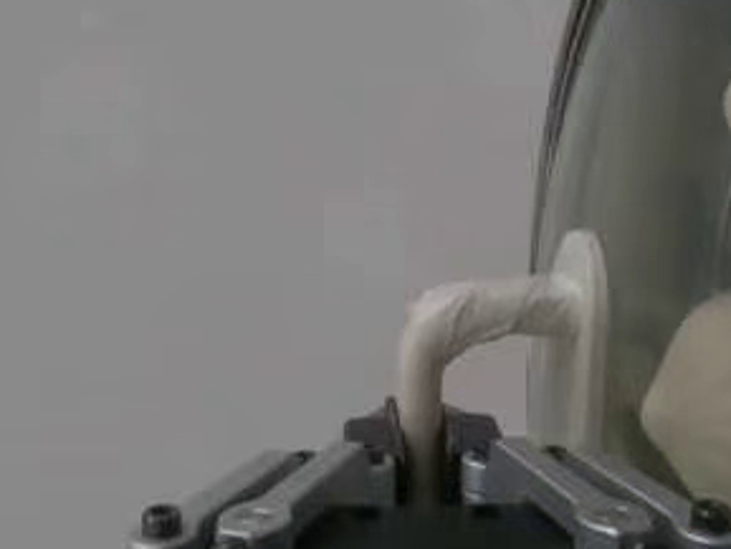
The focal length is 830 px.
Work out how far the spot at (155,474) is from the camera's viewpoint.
0.545 m.
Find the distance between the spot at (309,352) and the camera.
0.544 m.
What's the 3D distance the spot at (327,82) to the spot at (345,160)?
0.051 m.
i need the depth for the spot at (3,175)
0.528 m.
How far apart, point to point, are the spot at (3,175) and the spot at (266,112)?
0.173 m.
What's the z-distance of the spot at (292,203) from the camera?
0.536 m.
